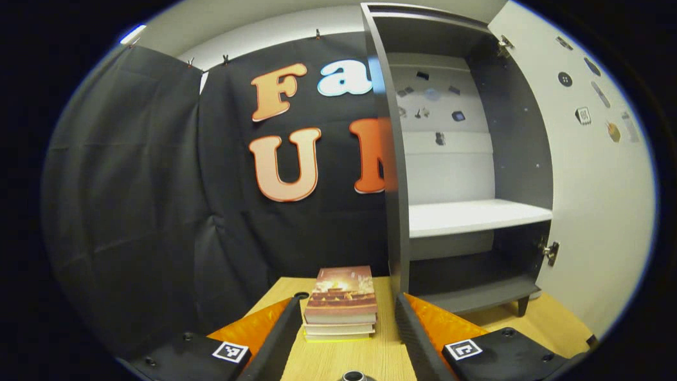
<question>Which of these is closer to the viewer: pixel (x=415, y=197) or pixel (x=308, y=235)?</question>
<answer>pixel (x=415, y=197)</answer>
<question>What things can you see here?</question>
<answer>There is an open cabinet, a stack of books on a wooden surface, colourful letters on a black curtain, and the gripper's orange and black fingers.</answer>
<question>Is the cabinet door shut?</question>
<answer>No, the cabinet door is open.</answer>
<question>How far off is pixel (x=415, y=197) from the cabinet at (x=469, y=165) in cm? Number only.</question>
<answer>21.7</answer>
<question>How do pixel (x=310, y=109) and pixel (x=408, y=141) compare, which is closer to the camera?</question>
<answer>pixel (x=408, y=141)</answer>
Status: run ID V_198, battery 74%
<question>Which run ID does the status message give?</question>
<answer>V_198</answer>
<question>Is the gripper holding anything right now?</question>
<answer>Nothing, its jaws are open</answer>
